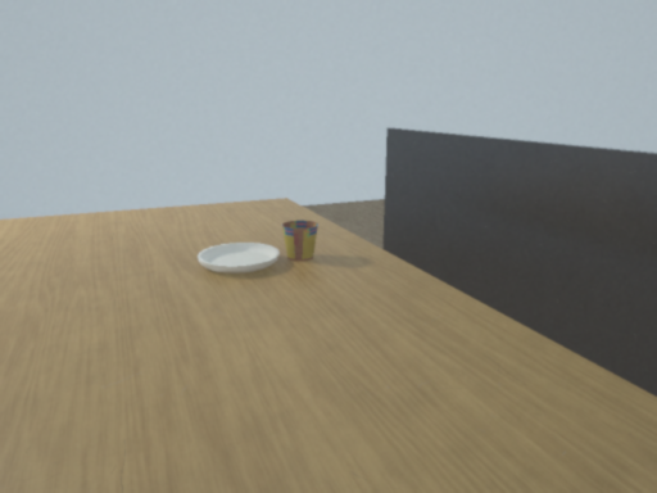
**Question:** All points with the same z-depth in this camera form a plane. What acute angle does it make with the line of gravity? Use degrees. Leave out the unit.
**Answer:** 16

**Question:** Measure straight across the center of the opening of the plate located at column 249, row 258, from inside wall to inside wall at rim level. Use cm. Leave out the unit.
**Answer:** 13.4

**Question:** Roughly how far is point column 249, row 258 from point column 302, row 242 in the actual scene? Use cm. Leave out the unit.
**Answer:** 10.2

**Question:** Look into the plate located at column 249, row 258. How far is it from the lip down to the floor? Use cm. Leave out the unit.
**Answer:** 1.4

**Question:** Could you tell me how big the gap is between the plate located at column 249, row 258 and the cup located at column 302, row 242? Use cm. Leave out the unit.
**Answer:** 1.6

